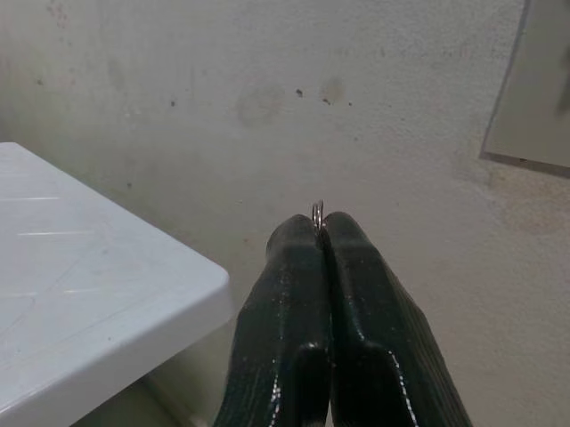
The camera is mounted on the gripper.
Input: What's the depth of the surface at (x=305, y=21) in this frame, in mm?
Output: 346 mm.
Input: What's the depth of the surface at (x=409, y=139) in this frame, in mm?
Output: 310 mm.
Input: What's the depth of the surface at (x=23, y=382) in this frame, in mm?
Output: 217 mm.
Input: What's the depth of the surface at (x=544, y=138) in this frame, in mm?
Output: 246 mm.
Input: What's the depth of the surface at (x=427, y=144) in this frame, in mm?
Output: 302 mm.
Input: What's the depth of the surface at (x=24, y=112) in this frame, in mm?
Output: 948 mm.
